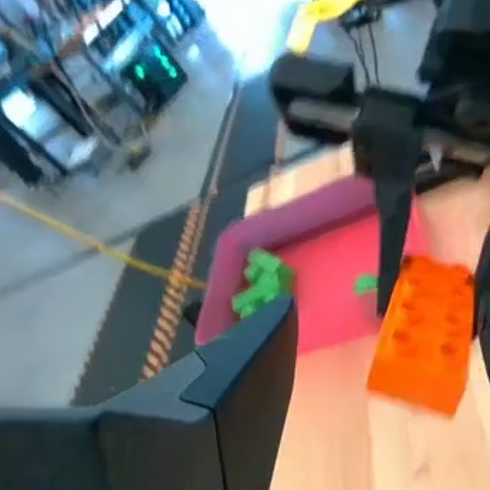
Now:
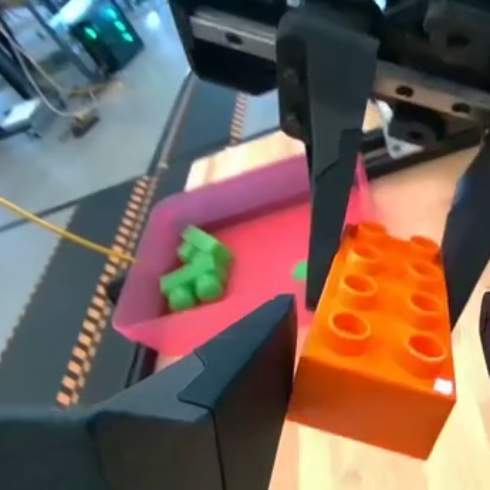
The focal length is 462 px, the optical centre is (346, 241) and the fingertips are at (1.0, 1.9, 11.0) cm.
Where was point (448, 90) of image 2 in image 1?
[480, 148]
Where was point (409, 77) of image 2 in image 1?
[450, 140]
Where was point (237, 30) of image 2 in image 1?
[319, 114]
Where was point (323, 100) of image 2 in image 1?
[385, 171]
